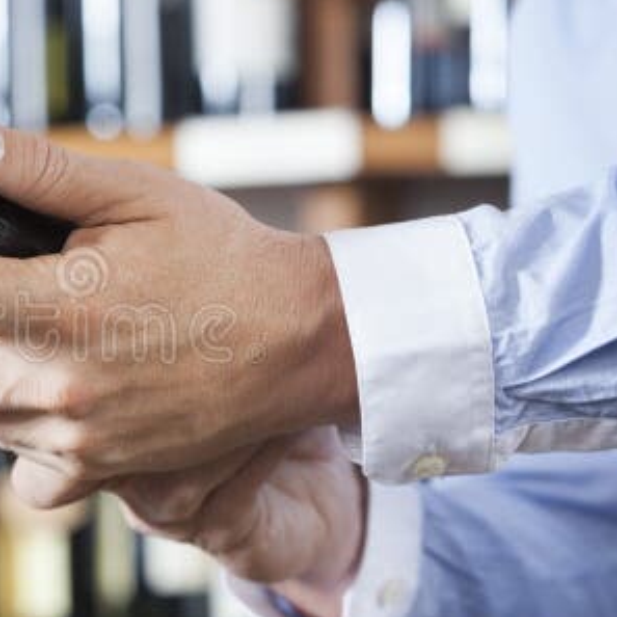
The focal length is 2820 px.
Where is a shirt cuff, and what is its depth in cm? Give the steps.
Pixel: (418, 350)
Edge pixels: (401, 223), (435, 476)
Span in pixels = sqrt((435 - 401)^2 + (476 - 223)^2) = 255 px
Actual span ≈ 8.7 cm
Distance from the camera = focal length * actual span / span in pixels = 2820 * 8.7 / 255 = 96.2 cm
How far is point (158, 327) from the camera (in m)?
0.927
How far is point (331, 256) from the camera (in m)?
0.955
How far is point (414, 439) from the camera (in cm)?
96.3
